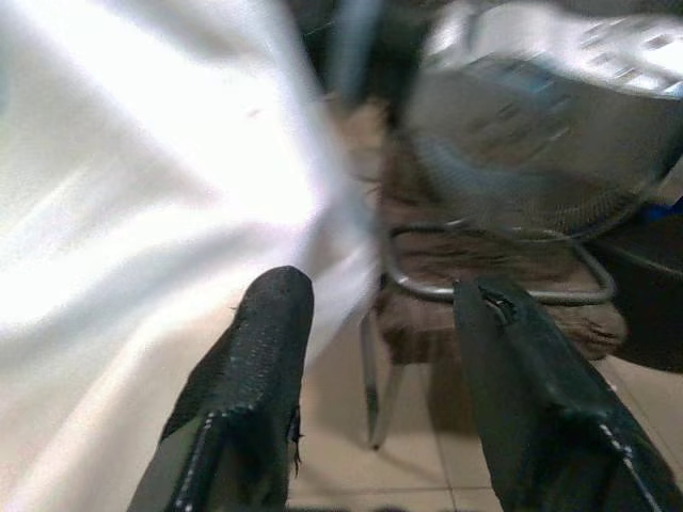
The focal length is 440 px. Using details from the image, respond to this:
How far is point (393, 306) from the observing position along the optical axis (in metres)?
0.699

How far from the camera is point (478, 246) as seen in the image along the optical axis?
0.841m

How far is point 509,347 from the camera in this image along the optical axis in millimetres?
72

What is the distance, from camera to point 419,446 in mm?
877

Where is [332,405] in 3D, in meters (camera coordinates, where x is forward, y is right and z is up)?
(0.922, -0.026, -0.321)

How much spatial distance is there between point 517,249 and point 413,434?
43.1 centimetres

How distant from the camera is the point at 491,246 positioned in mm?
844

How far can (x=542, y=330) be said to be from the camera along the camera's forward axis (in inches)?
2.83

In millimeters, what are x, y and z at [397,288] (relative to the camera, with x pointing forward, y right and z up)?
(724, 88, -56)

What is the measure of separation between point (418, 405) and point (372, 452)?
0.146 meters

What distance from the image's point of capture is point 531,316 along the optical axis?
0.248 ft

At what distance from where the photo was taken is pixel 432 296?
71.5 centimetres

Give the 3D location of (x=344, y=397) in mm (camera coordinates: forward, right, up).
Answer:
(937, -1, -307)

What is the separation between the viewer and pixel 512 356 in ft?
0.230
